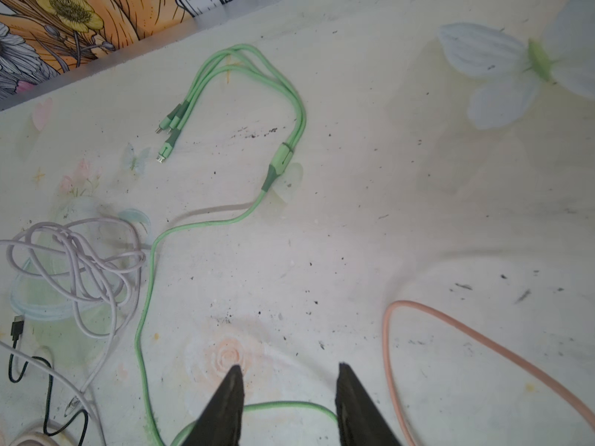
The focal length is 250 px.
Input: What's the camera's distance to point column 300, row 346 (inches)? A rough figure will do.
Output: 8 inches
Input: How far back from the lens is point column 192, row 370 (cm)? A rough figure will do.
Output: 23 centimeters
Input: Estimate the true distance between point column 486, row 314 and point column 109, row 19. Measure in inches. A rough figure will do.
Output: 19 inches
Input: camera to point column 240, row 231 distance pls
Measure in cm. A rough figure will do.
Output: 23 centimeters
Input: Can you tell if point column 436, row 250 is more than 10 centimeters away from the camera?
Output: Yes
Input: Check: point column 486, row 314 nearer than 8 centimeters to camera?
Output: No
